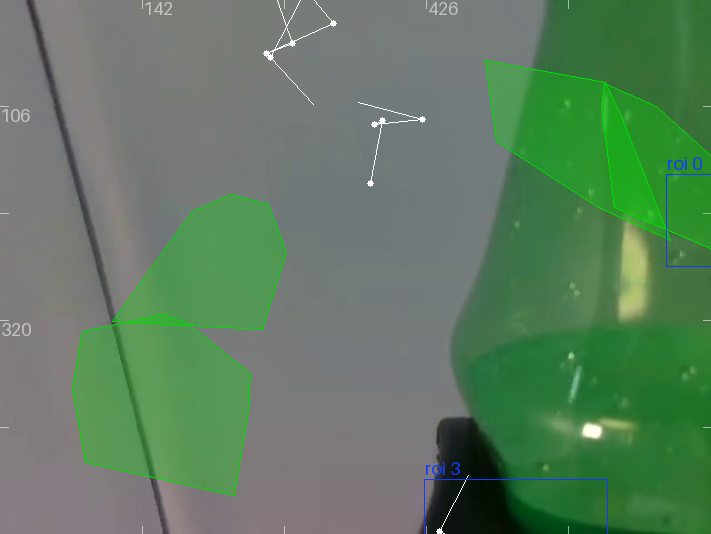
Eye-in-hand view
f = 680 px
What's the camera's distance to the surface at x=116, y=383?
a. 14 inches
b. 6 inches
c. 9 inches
a
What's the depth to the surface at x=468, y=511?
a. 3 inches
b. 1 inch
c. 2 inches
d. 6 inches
a
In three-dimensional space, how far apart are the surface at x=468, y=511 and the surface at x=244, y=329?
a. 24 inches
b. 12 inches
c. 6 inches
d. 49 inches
b
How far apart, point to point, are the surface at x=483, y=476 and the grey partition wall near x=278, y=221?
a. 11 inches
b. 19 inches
a
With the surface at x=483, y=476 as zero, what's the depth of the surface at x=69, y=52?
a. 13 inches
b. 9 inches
b
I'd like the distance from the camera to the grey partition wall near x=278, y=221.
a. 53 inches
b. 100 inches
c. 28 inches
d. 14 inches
d
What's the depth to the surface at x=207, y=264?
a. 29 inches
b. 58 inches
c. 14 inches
c
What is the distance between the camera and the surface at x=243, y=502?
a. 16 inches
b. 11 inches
a
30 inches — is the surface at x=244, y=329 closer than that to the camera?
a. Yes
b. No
a
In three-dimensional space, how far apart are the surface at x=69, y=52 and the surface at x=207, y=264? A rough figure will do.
5 inches
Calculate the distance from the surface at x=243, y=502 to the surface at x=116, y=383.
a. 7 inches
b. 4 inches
b
